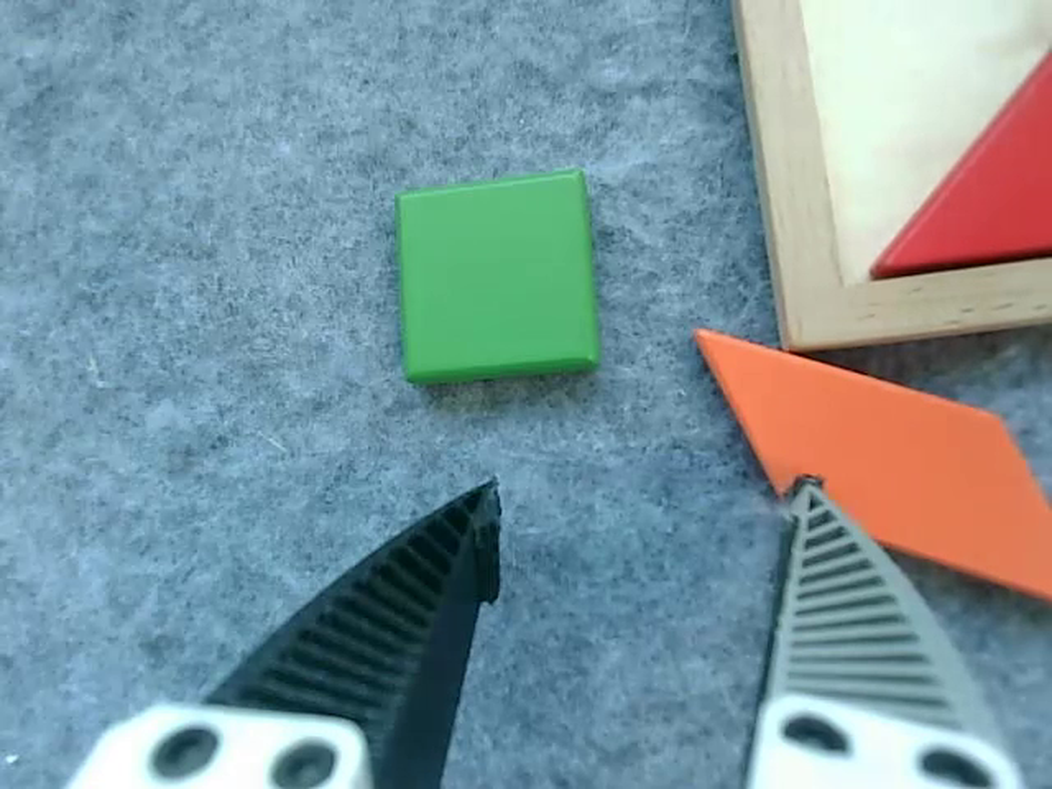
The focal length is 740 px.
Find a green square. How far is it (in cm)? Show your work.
Position in the image: (495, 275)
Edges: (400, 286), (594, 268)
Apparent size = √((594 − 400)² + (286 − 268)²) = 195 px
Real size ≈ 3.4 cm
Depth = focal length × real size / apparent size = 740 × 3.4 / 195 = 12.9 cm
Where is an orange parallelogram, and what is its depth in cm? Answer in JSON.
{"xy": [895, 461], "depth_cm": 11.7}
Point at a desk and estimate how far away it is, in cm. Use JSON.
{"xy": [199, 411], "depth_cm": 14.4}
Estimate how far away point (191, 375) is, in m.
0.14
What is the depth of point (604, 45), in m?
0.14
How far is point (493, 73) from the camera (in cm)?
14.2
